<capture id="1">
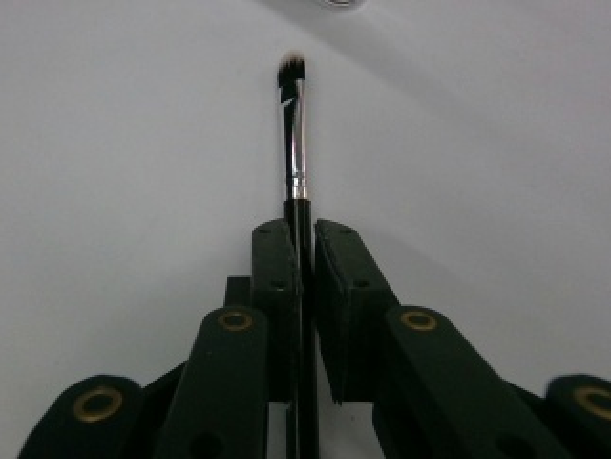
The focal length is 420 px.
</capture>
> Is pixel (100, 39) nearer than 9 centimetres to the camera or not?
No
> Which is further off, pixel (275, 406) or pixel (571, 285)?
Pixel (571, 285)
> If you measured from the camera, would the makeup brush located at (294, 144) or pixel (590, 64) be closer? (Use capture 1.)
The makeup brush located at (294, 144)
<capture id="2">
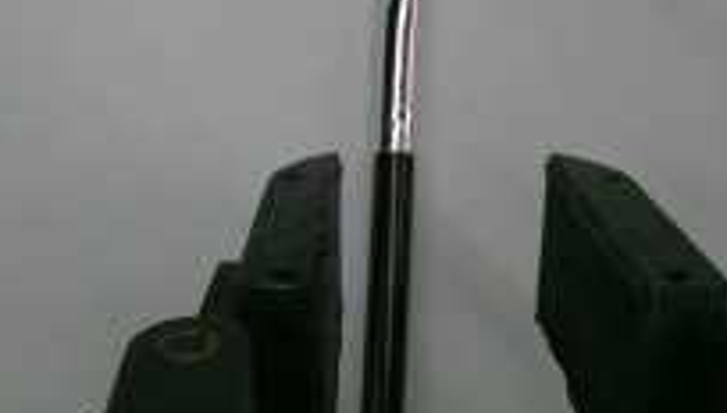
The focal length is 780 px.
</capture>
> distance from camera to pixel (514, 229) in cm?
About 14.6 centimetres
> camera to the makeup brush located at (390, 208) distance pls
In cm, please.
About 14.3 centimetres
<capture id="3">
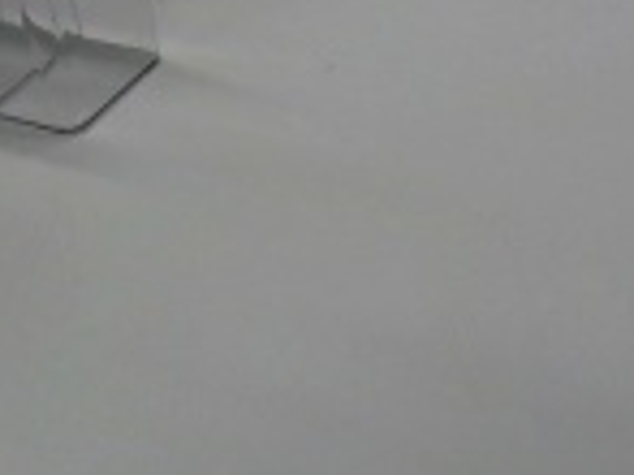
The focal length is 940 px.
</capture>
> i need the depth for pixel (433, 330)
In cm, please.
About 25.3 centimetres
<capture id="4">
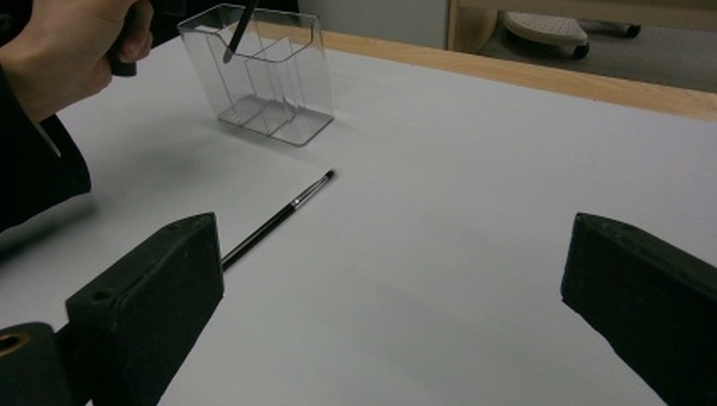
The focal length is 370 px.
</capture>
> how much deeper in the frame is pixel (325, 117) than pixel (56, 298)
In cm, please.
About 11.3 centimetres
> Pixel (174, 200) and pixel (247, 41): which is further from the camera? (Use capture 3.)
Pixel (247, 41)
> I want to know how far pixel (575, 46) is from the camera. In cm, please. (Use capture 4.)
About 166.9 centimetres
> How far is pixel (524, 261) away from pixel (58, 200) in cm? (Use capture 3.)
About 15.0 centimetres
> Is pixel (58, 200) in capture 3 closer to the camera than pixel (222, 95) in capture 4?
Yes
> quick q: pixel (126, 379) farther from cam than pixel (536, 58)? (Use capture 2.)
No
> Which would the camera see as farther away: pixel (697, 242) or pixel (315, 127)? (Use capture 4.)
Pixel (315, 127)
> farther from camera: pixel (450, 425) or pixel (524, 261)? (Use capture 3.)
Pixel (524, 261)
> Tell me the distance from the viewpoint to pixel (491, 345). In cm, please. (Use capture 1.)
About 11.2 centimetres
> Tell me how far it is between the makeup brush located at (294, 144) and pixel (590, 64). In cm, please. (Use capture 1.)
About 10.5 centimetres
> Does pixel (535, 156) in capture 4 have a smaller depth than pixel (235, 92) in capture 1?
No
